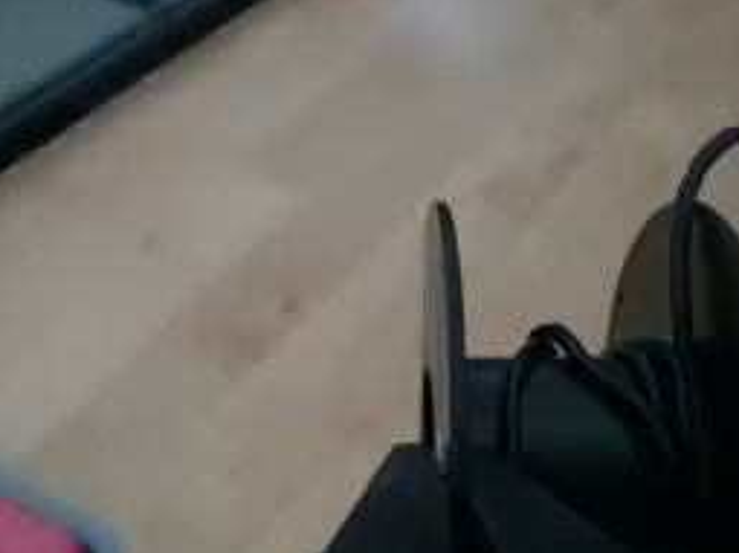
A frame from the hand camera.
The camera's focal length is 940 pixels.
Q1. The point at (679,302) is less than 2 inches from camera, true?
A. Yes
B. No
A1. B.

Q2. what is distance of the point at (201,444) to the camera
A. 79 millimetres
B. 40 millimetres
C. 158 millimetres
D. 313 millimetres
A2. D.

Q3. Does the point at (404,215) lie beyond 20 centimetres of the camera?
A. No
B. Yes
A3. B.

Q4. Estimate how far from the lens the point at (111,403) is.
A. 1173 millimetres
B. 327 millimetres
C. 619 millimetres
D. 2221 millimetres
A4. B.

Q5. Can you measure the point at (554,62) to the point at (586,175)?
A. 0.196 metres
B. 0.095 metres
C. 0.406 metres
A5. B.

